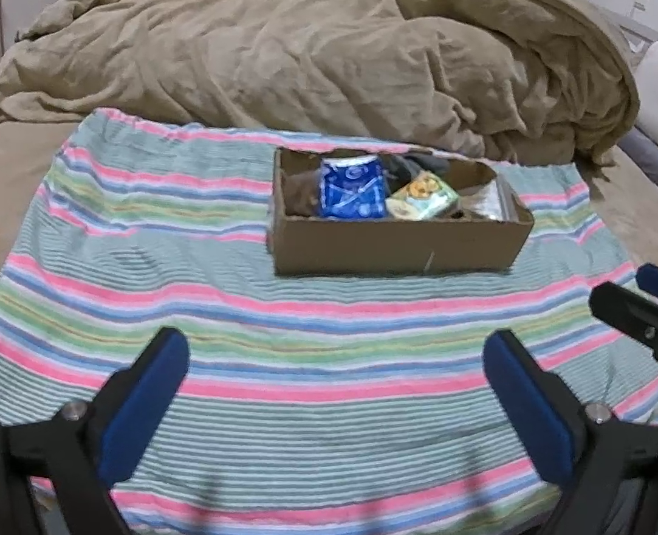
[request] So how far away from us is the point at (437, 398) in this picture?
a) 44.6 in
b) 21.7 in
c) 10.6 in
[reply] c) 10.6 in
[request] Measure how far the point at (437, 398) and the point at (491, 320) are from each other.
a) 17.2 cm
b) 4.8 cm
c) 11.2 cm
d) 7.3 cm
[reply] c) 11.2 cm
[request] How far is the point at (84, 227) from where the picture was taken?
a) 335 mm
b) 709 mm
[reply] a) 335 mm
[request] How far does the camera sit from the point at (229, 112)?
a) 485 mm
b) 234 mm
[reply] a) 485 mm
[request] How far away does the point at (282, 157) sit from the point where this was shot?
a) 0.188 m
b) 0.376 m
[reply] b) 0.376 m
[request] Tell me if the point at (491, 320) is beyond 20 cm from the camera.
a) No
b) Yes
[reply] b) Yes
